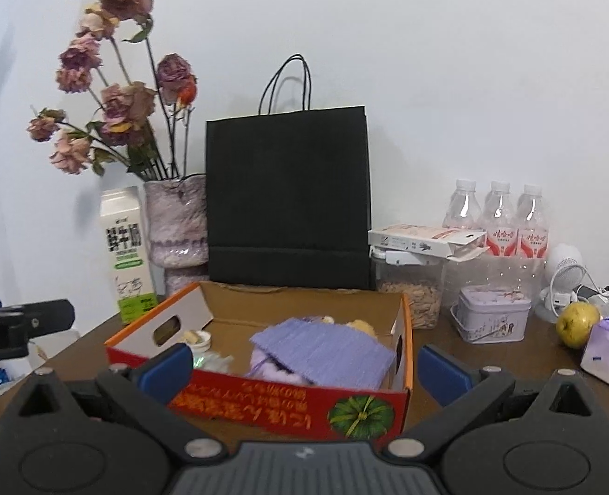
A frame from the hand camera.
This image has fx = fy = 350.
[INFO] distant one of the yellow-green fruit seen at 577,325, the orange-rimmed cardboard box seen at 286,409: the yellow-green fruit
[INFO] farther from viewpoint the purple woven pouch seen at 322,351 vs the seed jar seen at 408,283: the seed jar
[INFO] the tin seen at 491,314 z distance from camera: 431 millimetres
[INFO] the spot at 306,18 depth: 517 millimetres
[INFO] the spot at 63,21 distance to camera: 617 millimetres
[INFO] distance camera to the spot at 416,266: 482 millimetres
